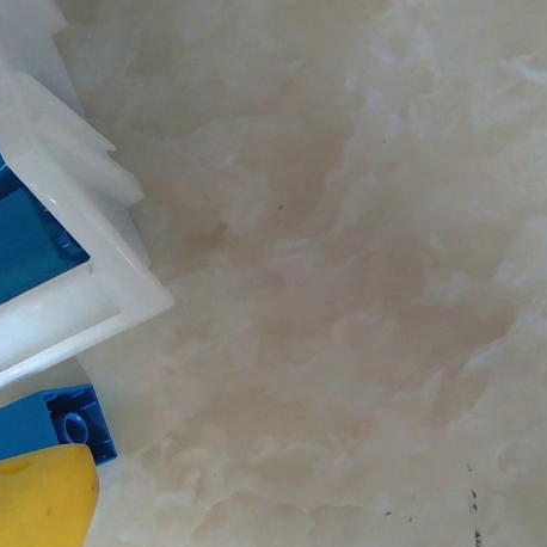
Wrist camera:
- How far above or below the gripper's pointing line is the white plastic three-bin tray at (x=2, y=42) in the wrist camera image, in cm?
- up: 7.8 cm
- How far does the white plastic three-bin tray sit to either side of the jaws, in cm?
- left: 8.8 cm
- The blue lego at (x=50, y=418) right of the gripper? Write 1 for yes and 0 for no.
- 0
- How far is it, along the gripper's heading, from the fingertips to the blue lego at (x=50, y=418), in cm?
- ~6.3 cm
